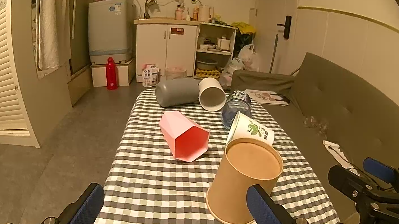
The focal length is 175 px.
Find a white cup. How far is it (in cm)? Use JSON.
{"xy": [211, 97], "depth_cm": 47.1}
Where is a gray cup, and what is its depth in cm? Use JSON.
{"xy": [177, 92], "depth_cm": 43.3}
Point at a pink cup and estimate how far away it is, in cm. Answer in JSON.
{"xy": [184, 137], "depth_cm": 26.7}
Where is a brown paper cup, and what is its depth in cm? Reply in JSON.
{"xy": [243, 182], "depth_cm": 16.4}
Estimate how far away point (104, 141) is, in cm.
113.3
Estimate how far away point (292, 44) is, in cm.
119.5
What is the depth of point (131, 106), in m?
1.570
